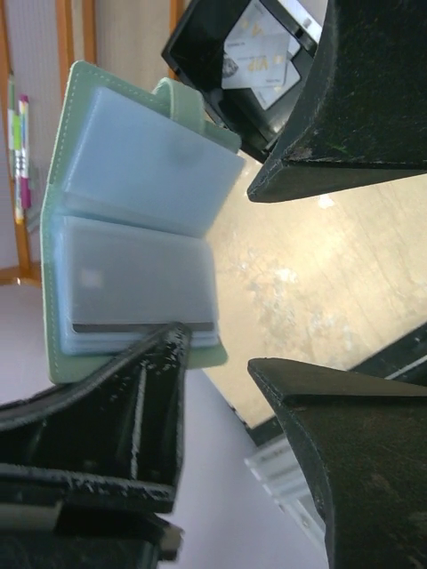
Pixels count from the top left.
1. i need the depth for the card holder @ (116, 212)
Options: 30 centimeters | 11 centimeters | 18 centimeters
18 centimeters
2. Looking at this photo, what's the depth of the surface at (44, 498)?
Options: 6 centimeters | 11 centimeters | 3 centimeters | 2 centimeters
11 centimeters
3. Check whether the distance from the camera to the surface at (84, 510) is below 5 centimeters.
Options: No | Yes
No
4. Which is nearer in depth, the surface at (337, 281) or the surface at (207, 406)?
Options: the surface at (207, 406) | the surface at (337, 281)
the surface at (337, 281)
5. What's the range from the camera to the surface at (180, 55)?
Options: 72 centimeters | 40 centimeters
40 centimeters
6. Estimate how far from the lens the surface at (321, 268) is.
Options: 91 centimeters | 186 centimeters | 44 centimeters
44 centimeters
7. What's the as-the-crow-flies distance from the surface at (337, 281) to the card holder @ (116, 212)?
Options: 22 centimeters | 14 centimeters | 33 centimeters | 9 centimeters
33 centimeters
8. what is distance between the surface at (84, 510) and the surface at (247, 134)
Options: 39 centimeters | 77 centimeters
39 centimeters
